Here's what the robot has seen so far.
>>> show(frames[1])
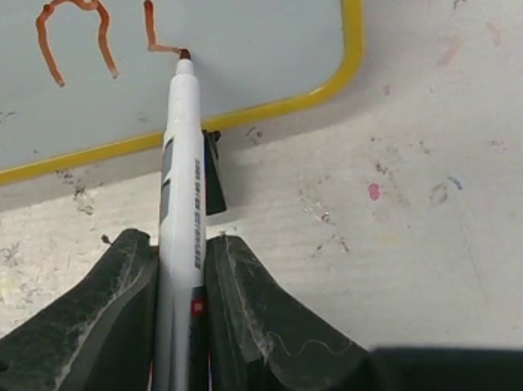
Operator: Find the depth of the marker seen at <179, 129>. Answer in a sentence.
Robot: The marker seen at <179, 129> is at a depth of 6.1 inches.
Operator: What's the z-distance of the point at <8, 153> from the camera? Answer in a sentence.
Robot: The depth of the point at <8, 153> is 7.4 inches.
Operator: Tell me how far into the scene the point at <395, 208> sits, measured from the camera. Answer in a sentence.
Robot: The picture puts the point at <395, 208> at a depth of 8.3 inches.
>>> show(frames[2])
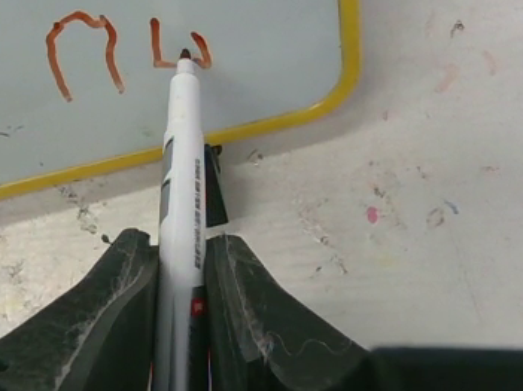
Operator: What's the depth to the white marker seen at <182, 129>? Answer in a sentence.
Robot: Looking through the camera, the white marker seen at <182, 129> is about 6.1 inches away.
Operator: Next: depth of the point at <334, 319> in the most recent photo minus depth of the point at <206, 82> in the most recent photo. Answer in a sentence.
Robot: Relative to the camera, the point at <334, 319> in the most recent photo is deeper than the point at <206, 82> in the most recent photo by 1.3 inches.
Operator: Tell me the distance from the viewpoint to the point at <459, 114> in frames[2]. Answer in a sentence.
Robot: The distance from the camera to the point at <459, 114> in frames[2] is 8.8 inches.
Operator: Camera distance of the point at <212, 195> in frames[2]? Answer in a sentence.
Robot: The z-distance from the camera to the point at <212, 195> in frames[2] is 8.6 inches.
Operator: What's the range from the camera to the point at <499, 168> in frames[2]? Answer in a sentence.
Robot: The z-distance from the camera to the point at <499, 168> in frames[2] is 8.6 inches.
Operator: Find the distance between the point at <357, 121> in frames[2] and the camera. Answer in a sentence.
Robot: The camera is separated from the point at <357, 121> in frames[2] by 8.9 inches.
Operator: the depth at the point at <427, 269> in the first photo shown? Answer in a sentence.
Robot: The point at <427, 269> in the first photo shown has a depth from the camera of 8.1 inches.
